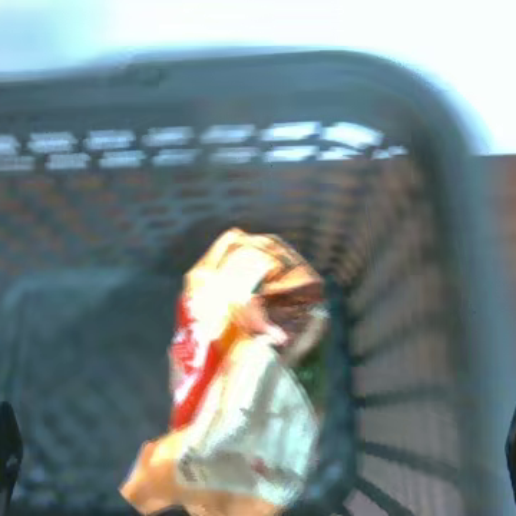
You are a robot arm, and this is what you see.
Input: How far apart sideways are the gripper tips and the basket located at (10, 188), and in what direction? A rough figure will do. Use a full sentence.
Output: For the fingers to line up with the basket located at (10, 188), the hand should shift 0.19 metres left.
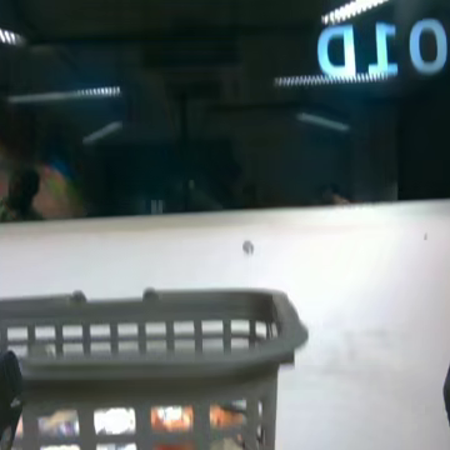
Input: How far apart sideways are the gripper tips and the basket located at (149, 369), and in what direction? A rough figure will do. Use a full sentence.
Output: For the fingers to line up with the basket located at (149, 369), the hand should shift 0.05 metres left.
